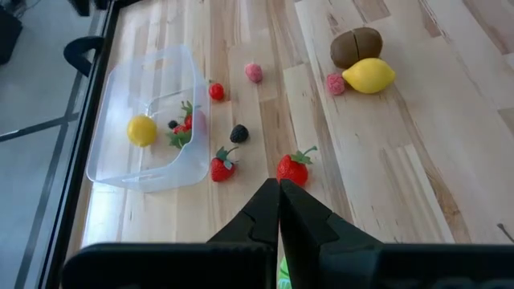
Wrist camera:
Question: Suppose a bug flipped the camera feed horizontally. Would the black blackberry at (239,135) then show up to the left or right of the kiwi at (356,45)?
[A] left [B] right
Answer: B

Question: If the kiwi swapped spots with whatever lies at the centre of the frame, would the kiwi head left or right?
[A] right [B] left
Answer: B

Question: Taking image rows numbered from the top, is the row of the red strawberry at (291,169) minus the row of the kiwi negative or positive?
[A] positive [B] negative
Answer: A

